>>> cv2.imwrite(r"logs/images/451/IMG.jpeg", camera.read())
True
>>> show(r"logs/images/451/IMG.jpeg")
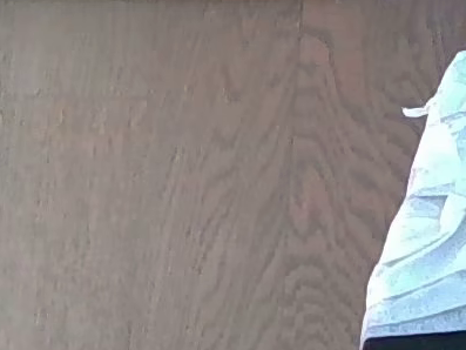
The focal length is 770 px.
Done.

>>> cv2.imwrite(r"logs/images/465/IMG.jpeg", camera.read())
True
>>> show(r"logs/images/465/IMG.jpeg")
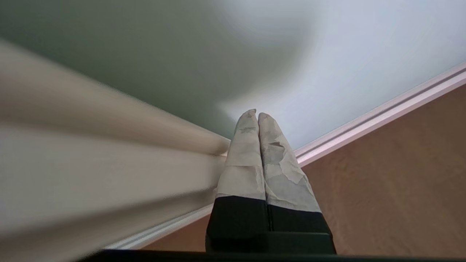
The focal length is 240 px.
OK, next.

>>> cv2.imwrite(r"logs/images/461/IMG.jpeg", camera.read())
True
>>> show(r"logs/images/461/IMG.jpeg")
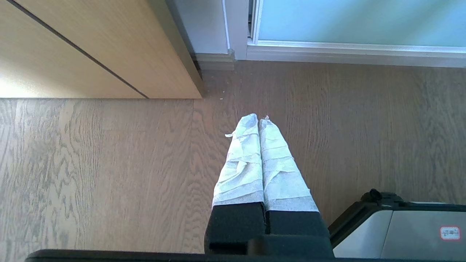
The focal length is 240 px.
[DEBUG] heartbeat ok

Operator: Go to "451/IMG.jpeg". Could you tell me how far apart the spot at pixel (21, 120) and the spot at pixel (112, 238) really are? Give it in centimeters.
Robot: 13.3 centimetres.
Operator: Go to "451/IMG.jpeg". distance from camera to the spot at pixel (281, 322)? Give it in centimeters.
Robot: 66.3 centimetres.
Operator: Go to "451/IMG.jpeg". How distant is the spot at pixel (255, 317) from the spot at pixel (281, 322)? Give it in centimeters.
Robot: 2.3 centimetres.
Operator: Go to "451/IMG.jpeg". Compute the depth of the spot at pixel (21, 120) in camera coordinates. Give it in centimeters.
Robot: 73.2 centimetres.
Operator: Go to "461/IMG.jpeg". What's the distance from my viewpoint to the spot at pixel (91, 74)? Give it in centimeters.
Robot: 48.5 centimetres.
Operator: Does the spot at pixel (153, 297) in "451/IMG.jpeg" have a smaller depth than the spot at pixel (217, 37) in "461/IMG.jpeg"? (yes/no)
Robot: No.
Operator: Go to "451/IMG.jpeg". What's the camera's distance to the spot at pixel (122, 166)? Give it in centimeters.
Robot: 70.6 centimetres.
